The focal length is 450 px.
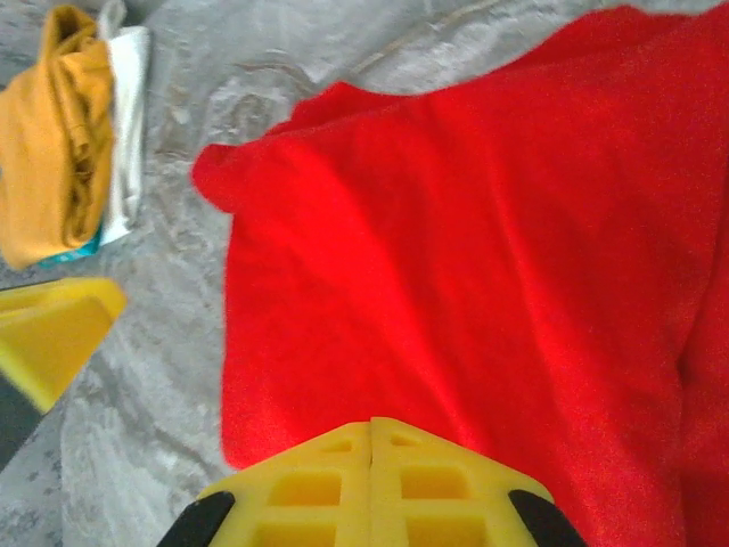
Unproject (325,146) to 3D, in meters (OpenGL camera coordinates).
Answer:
(-0.018, 0.057, -0.197)

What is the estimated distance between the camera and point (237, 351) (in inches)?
10.40

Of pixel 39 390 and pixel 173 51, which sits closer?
pixel 39 390

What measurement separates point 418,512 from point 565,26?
0.17 m

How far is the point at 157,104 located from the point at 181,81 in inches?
1.72

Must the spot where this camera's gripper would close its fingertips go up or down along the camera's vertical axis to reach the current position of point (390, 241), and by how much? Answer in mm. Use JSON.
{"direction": "up", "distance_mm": 49}

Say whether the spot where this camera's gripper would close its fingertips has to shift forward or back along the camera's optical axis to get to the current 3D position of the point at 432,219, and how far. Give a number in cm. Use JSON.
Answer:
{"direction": "forward", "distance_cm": 8.2}

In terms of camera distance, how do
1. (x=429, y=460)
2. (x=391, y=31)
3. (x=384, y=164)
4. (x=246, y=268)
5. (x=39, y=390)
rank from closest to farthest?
(x=429, y=460)
(x=39, y=390)
(x=384, y=164)
(x=391, y=31)
(x=246, y=268)

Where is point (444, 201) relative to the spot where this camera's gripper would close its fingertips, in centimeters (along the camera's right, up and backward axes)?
(3.0, 6.4, -8.0)

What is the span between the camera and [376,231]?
7.19 inches

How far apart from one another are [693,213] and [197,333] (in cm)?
32.0

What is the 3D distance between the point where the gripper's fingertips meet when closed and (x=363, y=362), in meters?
0.11

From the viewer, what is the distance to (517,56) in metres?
0.18

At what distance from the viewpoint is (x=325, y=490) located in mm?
72

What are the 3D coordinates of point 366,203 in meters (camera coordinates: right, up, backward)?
(0.000, 0.029, -0.186)

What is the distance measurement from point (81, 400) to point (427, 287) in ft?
1.70

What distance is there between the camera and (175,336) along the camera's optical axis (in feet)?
1.20

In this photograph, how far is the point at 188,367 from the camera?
35.4 cm

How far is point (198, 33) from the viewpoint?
13.31 inches

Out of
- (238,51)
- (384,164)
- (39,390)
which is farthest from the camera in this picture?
(238,51)

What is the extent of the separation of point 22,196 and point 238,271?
331mm

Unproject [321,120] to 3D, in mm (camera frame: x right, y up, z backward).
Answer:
(-23, 81, -235)

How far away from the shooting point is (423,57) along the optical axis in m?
0.21

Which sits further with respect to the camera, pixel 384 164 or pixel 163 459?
pixel 163 459

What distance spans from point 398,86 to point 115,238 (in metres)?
0.34

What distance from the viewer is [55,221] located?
1.280 feet

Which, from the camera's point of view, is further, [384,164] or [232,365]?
[232,365]
